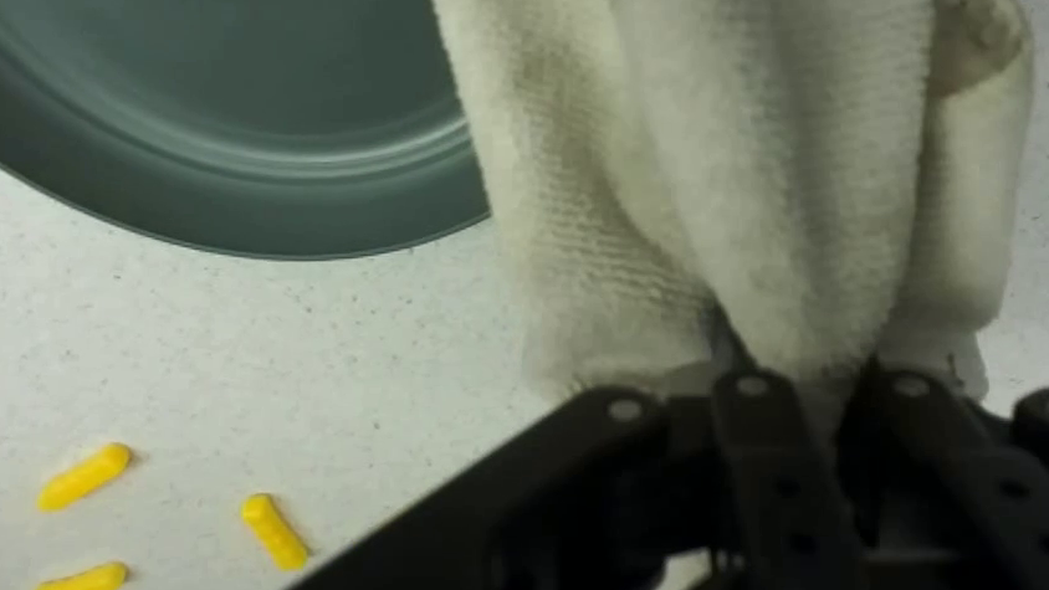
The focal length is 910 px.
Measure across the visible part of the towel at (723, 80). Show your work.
Physical size ≈ 9.3 cm
Opposite edges: (457, 90), (1031, 69)
Size in pixels = √((1031 - 457)² + (90 - 69)²) = 574 px
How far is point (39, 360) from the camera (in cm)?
39.9
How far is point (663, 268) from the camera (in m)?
0.151
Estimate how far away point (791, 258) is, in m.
0.136
